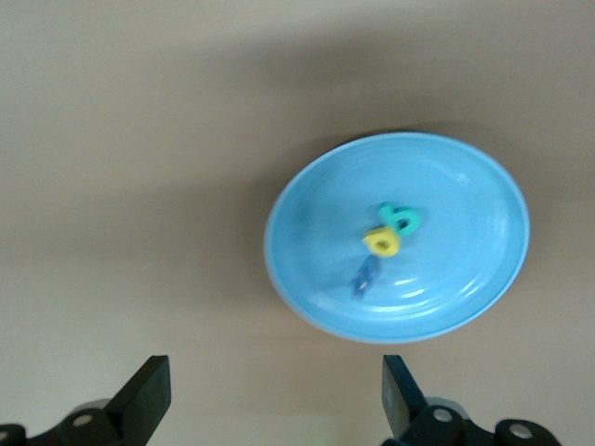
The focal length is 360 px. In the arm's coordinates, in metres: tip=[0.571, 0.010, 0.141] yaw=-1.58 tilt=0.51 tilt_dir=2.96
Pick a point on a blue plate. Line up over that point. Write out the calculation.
Blue plate: pixel (451, 268)
Spot straight below the gripper: (302, 211)
Error right in the image ≈ 0.122 m
Error up in the image ≈ -0.052 m
Image right, in the arm's axes = (cos(yaw), sin(yaw)) = (cos(-1.58), sin(-1.58)) = (-0.009, -1.000)
Image up, in the arm's axes = (-sin(yaw), cos(yaw)) = (1.000, -0.009)
Move = error right * image right + error up * image up = 0.122 * (-0.009, -1.000) + (-0.052) * (1.000, -0.009) = (-0.053, -0.122) m
Target = tip + move = (0.571, 0.010) + (-0.053, -0.122) = (0.518, -0.112) m
Length of the move = sqrt((-0.053)^2 + (-0.122)^2) = 0.133 m
Lined up before moving (within 0.02 m)? 0.133 >= 0.02, so no
